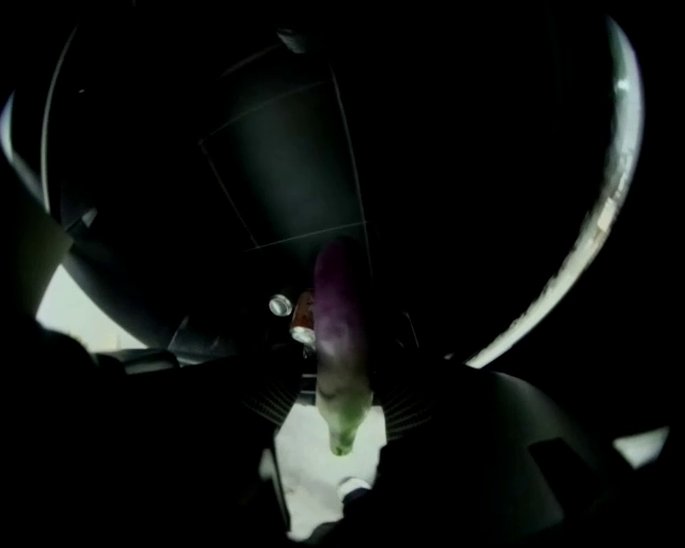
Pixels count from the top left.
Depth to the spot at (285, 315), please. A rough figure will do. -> About 389 millimetres.
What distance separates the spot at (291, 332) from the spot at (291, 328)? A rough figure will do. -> About 11 millimetres.
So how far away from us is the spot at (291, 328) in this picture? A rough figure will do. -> About 325 millimetres.
